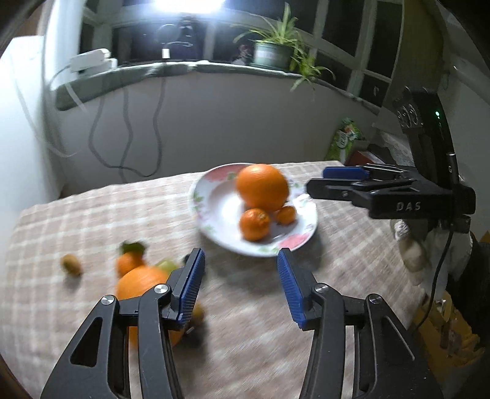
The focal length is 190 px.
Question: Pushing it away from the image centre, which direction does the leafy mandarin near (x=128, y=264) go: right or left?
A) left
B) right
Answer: A

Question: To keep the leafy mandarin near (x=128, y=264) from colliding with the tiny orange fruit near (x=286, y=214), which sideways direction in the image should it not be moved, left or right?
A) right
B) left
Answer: A

